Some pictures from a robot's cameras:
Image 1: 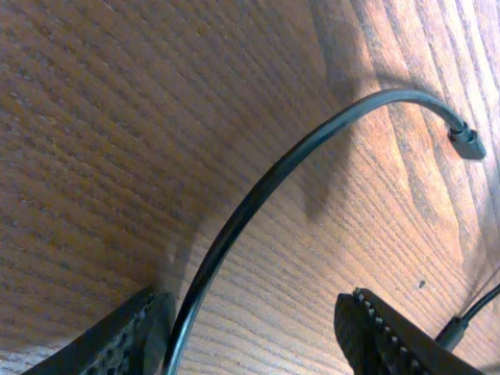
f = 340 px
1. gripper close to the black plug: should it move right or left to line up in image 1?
right
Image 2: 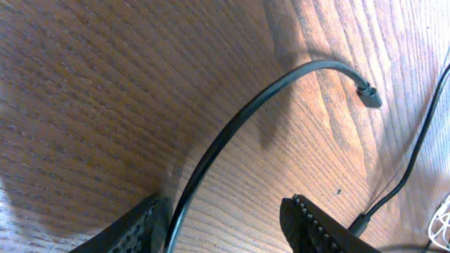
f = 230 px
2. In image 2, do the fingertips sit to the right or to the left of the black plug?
left
